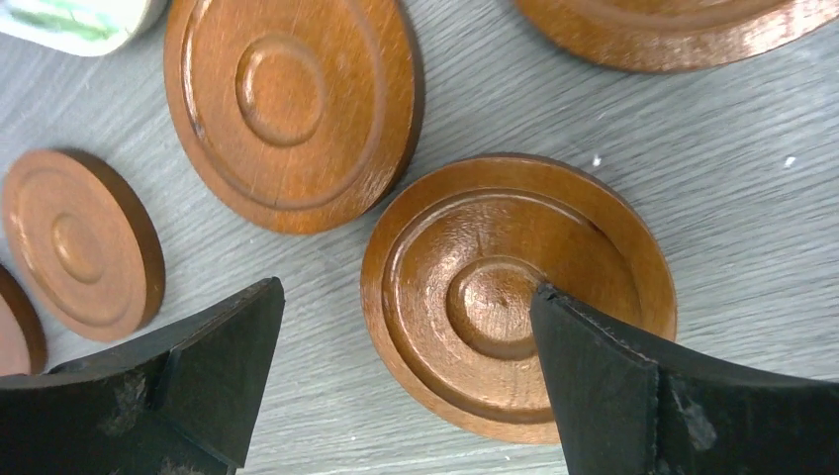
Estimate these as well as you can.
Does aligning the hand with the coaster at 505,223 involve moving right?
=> Yes
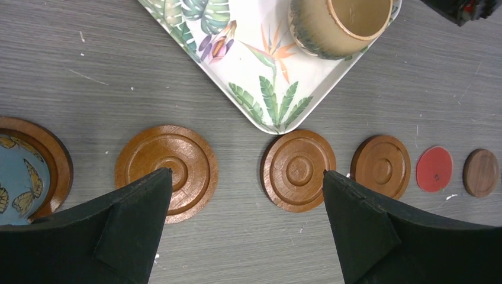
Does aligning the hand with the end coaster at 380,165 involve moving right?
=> Yes
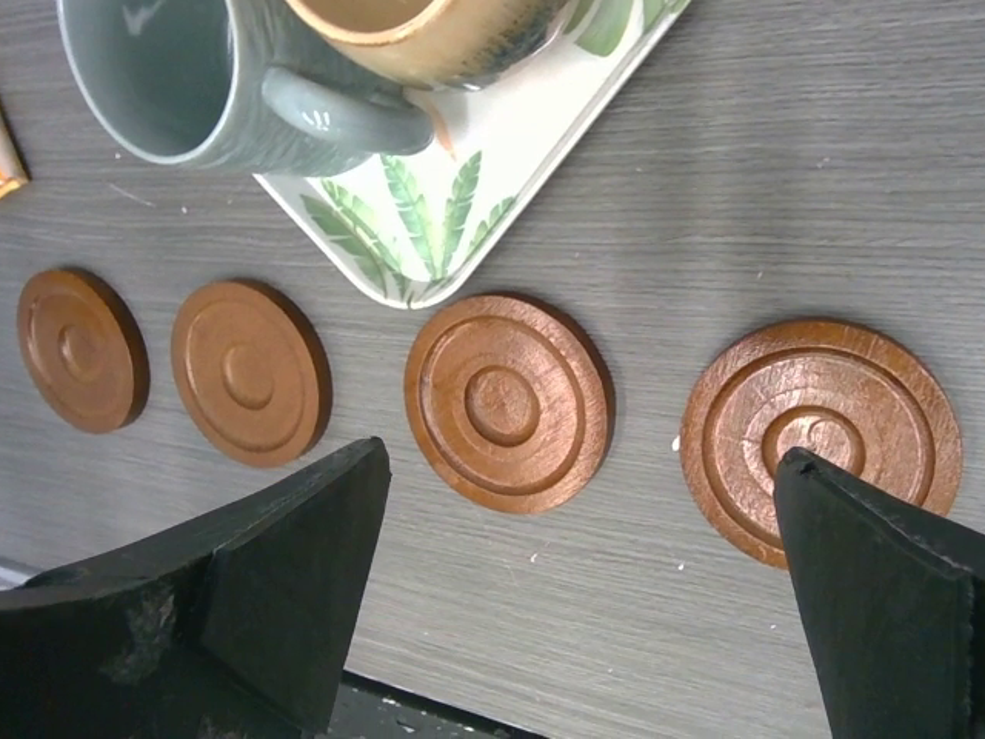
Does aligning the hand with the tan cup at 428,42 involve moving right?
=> No
